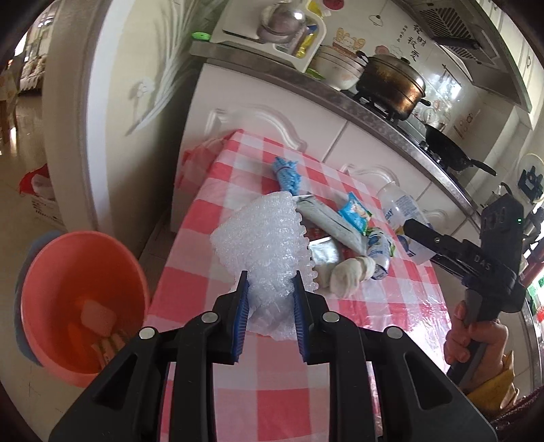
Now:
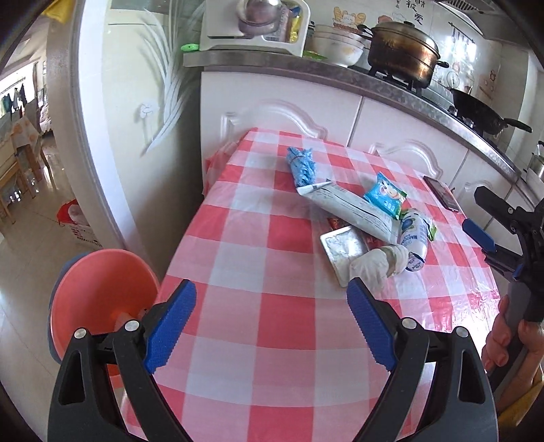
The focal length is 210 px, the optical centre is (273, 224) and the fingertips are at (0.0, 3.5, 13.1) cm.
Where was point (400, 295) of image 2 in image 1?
[366, 298]
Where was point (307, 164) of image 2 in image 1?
[294, 176]
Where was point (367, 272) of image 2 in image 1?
[348, 278]
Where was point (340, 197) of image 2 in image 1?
[322, 210]
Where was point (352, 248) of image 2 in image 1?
[331, 255]
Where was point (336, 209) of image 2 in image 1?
[320, 221]
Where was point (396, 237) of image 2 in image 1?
[365, 250]
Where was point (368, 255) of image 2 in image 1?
[347, 263]
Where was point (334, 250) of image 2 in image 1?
[317, 256]
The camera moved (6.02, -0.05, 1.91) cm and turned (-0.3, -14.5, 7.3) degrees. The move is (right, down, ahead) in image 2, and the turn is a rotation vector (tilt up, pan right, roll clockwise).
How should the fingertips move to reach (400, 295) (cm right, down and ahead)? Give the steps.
Same point in image 1: (366, 298)
Lens distortion: too large to triangulate
Depth ≈ 21.5 cm
Right of the camera ≈ 15.8 cm
Down from the camera ≈ 8.8 cm
Offset = (right, down, depth) - fingertips = (15.8, 8.8, 21.5) - (0.0, 3.5, 13.1) = (15.8, 5.3, 8.4) cm
Between the fingers? no
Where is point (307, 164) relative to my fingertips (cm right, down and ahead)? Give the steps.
Same point in image 1: (294, 176)
Lens distortion: small
Corrected for the turn = (294, 176) rotated by (0.3, 14.5, -7.3) degrees = (343, 166)
Shift in x = 343 - 307 = 36 px
Pixels from centre = 343 - 273 = 70 px
Depth = (focal length × move right - pixels from centre × move ahead) / shift = (210 × 6.02 - 70 × 1.91) / 36 = (1264.2 - 133.7) / 36 = 1130.5 / 36 = 31.4 cm
Right of the camera ≈ 5.3 cm
Down from the camera ≈ -9.4 cm
Offset = (right, down, depth) - fingertips = (5.3, -9.4, 31.4) - (0.0, 3.5, 13.1) = (5.3, -12.9, 18.3) cm
Between the fingers? no
